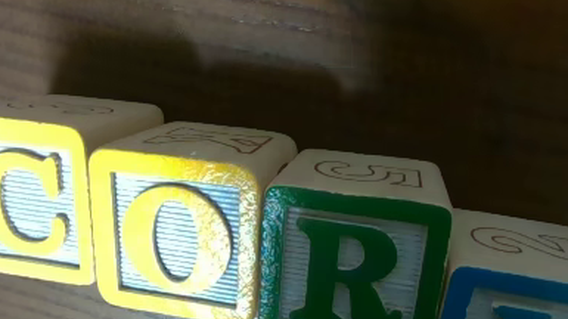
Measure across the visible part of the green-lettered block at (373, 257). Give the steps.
True span ≈ 2.9 cm
Opposite edges: (263, 242), (445, 267)
Span in the image = √((445 - 263)² + (267 - 242)²) = 184 px
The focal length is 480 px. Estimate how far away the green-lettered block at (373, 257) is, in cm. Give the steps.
Depth = focal length · true span / span in the image = 480 · 2.9 / 184 = 7.6 cm
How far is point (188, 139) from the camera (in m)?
0.09
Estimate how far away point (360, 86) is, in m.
0.10
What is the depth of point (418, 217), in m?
0.07
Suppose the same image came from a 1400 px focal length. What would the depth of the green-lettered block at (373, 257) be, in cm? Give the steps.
Depth = focal length · true span / span in the image = 1400 · 2.9 / 184 = 22.1 cm
